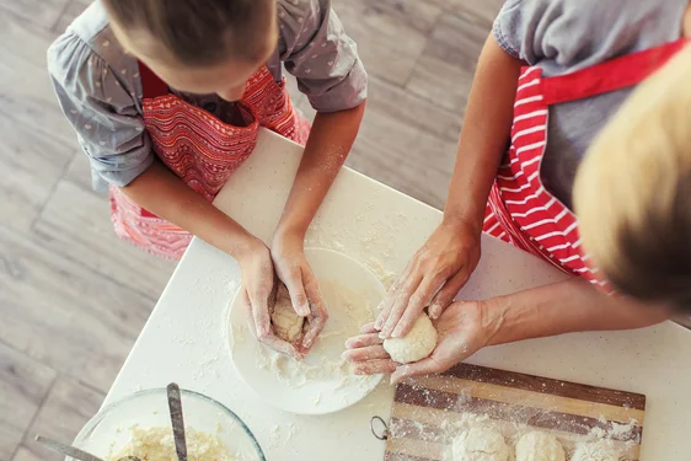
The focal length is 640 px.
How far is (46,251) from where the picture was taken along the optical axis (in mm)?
1786

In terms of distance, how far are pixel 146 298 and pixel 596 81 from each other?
136cm

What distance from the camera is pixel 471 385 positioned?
3.33 feet

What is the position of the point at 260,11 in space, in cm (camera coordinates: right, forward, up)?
(-9, 68, 23)

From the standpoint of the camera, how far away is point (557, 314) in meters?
0.99

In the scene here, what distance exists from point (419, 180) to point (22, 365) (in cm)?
121

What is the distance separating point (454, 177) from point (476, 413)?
39 cm

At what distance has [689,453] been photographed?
3.27 feet

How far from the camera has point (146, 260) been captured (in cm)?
180

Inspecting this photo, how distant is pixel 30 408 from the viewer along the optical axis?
5.55 ft

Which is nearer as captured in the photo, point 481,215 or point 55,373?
point 481,215

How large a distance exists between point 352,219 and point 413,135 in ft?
2.88

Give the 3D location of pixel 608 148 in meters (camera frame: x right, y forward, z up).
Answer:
(0.24, 0.58, 0.08)

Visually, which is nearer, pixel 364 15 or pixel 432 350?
pixel 432 350

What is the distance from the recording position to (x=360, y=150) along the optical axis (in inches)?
73.3

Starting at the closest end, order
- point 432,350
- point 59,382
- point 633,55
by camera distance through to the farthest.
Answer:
point 633,55 → point 432,350 → point 59,382

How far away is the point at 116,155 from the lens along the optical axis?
94 cm

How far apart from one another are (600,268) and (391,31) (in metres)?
1.46

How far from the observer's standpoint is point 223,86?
76cm

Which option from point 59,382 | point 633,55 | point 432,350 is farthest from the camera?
point 59,382

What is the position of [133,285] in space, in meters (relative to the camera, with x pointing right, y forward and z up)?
(-0.59, 1.78, -0.15)

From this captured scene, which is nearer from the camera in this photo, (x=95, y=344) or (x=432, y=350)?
(x=432, y=350)

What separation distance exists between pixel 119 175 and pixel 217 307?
255 millimetres
